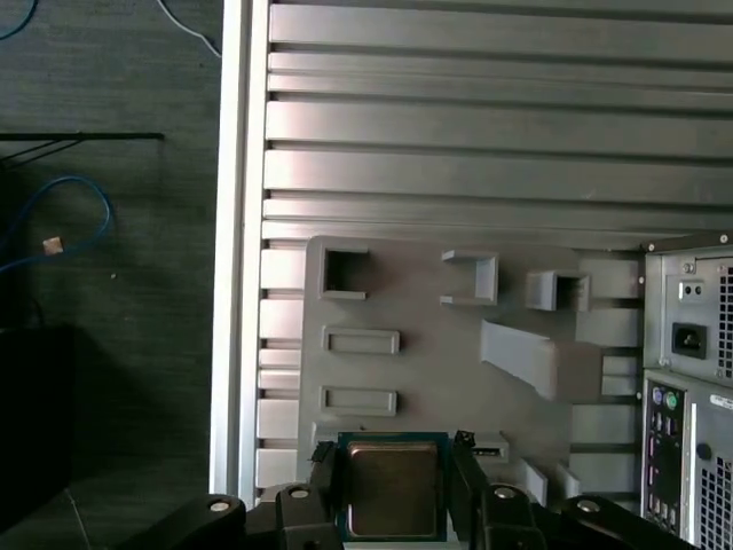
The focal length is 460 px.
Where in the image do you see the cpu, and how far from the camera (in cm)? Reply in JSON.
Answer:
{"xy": [393, 489], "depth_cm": 15.0}

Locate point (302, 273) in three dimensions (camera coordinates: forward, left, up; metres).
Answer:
(0.366, 0.050, 0.006)

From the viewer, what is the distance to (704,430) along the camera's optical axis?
298 mm

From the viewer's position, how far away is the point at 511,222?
37.1 centimetres

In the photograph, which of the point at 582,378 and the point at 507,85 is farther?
the point at 507,85

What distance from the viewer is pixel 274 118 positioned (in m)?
0.37

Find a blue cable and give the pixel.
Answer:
(109, 211)

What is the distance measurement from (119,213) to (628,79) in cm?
122.4

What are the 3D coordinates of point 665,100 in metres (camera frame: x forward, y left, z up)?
(0.373, -0.250, 0.151)

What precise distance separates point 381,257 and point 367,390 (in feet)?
0.34

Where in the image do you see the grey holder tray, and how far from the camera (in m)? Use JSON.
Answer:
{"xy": [436, 366], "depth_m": 0.361}

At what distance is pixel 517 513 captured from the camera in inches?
4.03

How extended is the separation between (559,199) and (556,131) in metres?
0.06

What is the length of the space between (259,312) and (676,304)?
32.7cm

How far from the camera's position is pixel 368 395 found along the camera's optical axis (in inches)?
13.70

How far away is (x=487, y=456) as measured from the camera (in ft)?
1.11

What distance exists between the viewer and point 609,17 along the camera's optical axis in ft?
1.22

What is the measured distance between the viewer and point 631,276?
37.2cm

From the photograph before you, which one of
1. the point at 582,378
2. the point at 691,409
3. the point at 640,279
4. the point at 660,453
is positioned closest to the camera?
the point at 582,378

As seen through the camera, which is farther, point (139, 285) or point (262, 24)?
point (139, 285)
